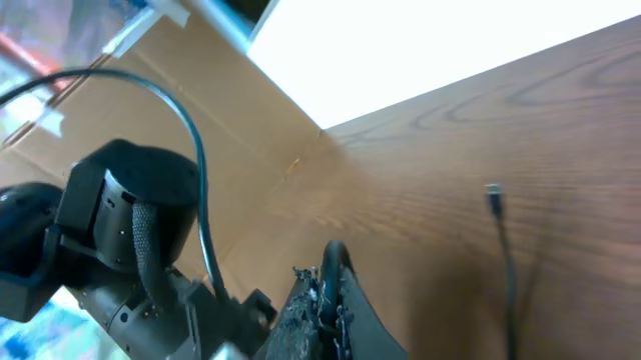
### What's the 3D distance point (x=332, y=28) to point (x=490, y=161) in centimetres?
Looks like 48.6cm.

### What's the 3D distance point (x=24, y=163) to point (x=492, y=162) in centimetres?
Looks like 101.8cm.

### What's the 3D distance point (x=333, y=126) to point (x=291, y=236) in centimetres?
Looks like 47.8cm.

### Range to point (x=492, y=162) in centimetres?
About 39.8cm.

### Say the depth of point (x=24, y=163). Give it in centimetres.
Estimated at 79.3cm.

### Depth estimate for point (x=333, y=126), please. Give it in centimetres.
Estimated at 106.9cm.

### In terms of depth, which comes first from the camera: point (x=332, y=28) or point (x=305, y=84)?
Should be point (x=332, y=28).

